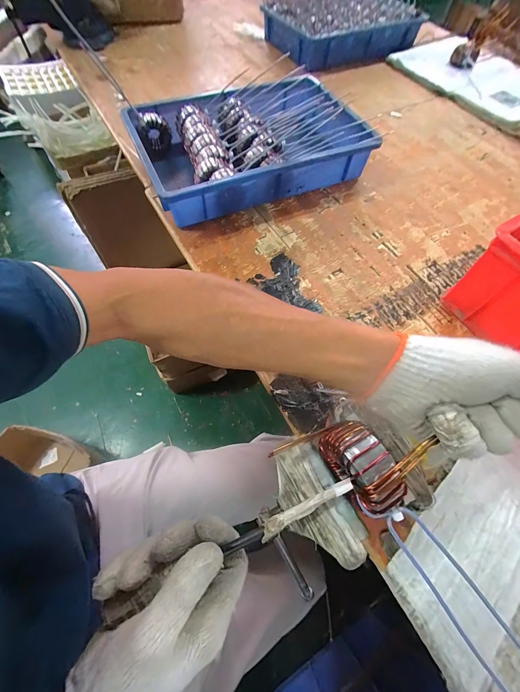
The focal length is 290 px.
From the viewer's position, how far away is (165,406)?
1197mm

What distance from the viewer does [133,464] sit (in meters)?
0.51

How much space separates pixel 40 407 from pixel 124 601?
1.20 meters

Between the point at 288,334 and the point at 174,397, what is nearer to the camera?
the point at 288,334

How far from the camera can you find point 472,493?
35.8 centimetres

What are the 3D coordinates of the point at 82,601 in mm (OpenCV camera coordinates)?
(-178, 255, 292)

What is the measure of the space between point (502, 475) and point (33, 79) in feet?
6.47

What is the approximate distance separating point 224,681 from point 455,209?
895mm

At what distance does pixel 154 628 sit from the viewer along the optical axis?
188 mm

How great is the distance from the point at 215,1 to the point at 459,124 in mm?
1190

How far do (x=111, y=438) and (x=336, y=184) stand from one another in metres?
1.12

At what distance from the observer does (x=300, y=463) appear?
250mm

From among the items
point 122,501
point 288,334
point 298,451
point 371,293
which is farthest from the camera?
point 371,293

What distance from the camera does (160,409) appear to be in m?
1.19

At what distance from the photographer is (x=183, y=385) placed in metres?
1.13

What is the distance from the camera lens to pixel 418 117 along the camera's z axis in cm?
79.1

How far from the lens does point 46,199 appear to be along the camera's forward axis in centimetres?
160.2

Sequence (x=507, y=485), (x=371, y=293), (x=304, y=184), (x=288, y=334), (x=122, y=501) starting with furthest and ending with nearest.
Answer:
(x=304, y=184) > (x=371, y=293) > (x=122, y=501) > (x=507, y=485) > (x=288, y=334)

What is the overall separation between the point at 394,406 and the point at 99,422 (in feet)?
3.93

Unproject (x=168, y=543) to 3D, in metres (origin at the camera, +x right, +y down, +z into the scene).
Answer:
(-0.071, 0.153, 0.226)

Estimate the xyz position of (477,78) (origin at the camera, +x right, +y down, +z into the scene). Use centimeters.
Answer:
(65.9, -81.0, 88.7)

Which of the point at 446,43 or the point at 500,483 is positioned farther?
the point at 446,43
